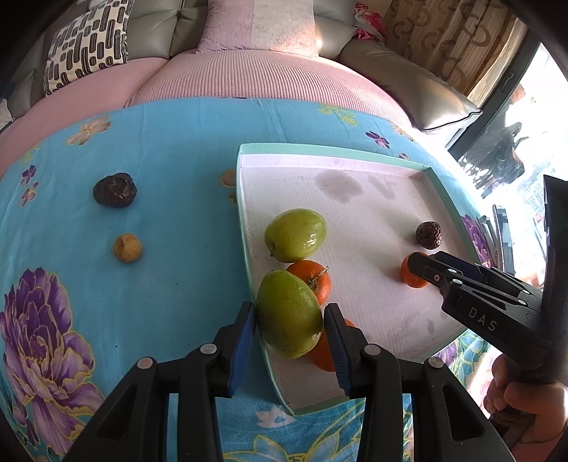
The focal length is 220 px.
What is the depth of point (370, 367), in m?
0.07
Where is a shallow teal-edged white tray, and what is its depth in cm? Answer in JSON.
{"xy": [373, 199], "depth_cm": 23.9}
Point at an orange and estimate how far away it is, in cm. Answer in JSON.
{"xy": [310, 272], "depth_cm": 14.7}
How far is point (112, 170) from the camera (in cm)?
17.7
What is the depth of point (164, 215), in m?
0.17
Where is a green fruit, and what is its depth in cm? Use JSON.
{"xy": [294, 235], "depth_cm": 15.1}
